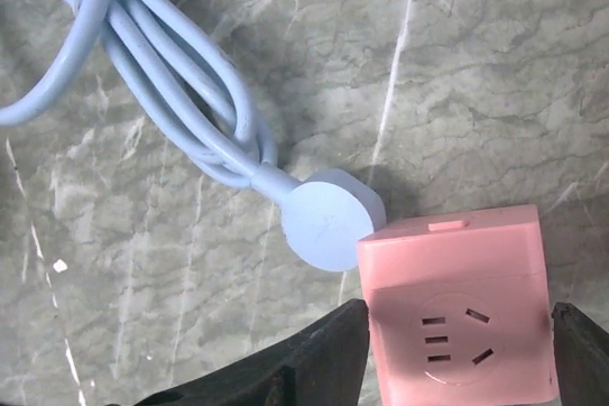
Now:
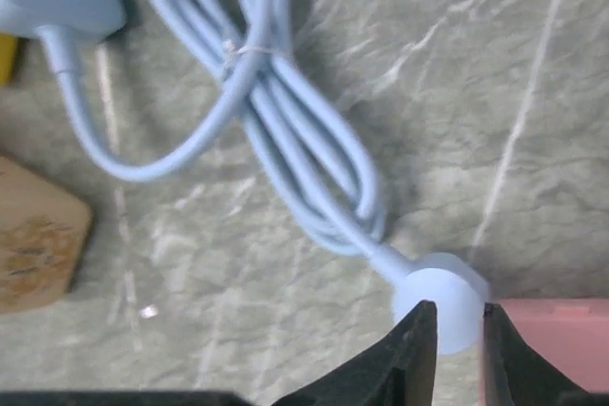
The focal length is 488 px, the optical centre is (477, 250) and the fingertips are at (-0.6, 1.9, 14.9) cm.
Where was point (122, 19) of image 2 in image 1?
out of view
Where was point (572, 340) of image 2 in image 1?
[446, 256]
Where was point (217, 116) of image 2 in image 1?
[72, 45]
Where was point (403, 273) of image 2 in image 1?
[286, 190]
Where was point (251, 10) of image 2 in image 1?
out of view
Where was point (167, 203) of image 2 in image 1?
[59, 152]
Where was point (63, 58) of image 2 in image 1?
out of view
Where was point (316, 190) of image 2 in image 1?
[191, 116]
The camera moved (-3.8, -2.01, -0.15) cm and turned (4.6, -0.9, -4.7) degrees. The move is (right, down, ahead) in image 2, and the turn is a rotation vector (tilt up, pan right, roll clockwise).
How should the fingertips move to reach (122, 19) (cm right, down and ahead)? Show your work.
Match in image 1: out of view, so can't triangulate
Depth ~ 21.5 cm
Right of the camera ~ -15.9 cm
Down from the camera ~ -10.3 cm
From the fingertips = (right, down, depth) - fingertips = (-15.9, -10.3, 21.5) - (-0.6, 1.9, 14.9) = (-15.3, -12.2, 6.6) cm
Would the fingertips close on that exact spot? no
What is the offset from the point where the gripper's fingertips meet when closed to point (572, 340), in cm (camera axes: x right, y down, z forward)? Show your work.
Match in image 1: (446, 256)
Lens distortion: small
Without the rotation = (446, 256) rotated by (-4.6, 0.9, 4.7) degrees = (452, 293)
Parallax in x = 452 - 572 = -120 px
Pixels from centre = 452 - 477 = -25 px
Depth = (focal length * move right - pixels from centre * move ahead) / parallax = (488 * (-3.8) - (-25) * (-0.15)) / (-120) = (-1854.4 - 3.75) / (-120) = -1858.15 / (-120) = 15.5 cm
Right of the camera = (x - centre x) * depth / focal length = (572 - 477) * 15.5 / 488 = 3.0 cm
Down from the camera = (y - centre y) * depth / focal length = (340 - 250) * 15.5 / 488 = 2.9 cm
From the fingertips = (right, down, depth) - fingertips = (3.0, 2.9, 15.5) - (-0.6, 1.9, 14.9) = (3.6, 1.0, 0.6) cm
Would the fingertips close on that exact spot? maybe
